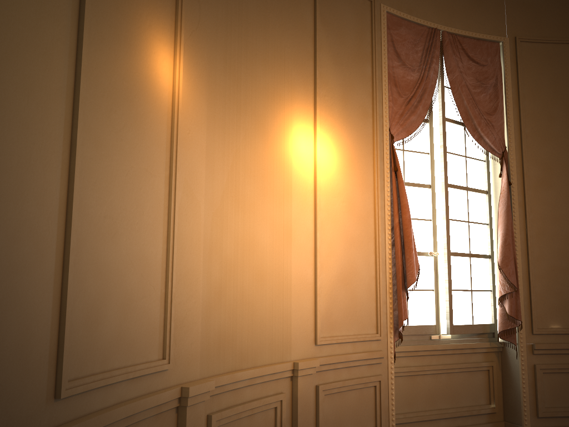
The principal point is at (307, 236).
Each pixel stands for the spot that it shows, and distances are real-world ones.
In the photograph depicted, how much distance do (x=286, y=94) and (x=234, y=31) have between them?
570 millimetres

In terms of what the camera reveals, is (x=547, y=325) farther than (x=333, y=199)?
Yes

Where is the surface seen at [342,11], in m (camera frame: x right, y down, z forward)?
(0.27, -1.76, 3.87)

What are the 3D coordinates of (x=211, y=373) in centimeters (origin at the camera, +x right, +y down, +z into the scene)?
(-48, 69, 250)

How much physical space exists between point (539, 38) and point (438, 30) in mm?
1079

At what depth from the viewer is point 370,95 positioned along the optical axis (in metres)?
4.00

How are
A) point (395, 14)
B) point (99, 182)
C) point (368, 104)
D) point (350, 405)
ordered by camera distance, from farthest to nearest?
point (395, 14) → point (368, 104) → point (350, 405) → point (99, 182)

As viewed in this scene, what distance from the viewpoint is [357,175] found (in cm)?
381

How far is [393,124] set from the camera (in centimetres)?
411

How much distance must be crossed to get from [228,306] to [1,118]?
5.19 ft

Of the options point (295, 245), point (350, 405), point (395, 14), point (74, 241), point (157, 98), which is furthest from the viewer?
point (395, 14)

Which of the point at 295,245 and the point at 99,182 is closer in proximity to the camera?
the point at 99,182

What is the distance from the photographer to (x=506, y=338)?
14.6 feet

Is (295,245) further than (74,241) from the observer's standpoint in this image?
Yes

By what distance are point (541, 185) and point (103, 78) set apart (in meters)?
4.04

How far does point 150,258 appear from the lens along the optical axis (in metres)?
2.09

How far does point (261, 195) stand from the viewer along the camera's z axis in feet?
9.84

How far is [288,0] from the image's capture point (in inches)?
134

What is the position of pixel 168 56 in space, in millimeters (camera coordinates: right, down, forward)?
(-643, -828, 2278)

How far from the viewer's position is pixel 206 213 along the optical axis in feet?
8.29

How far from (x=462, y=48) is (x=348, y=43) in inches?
53.2

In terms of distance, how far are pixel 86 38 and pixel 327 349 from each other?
2.43 metres

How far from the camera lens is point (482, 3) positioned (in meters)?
4.72
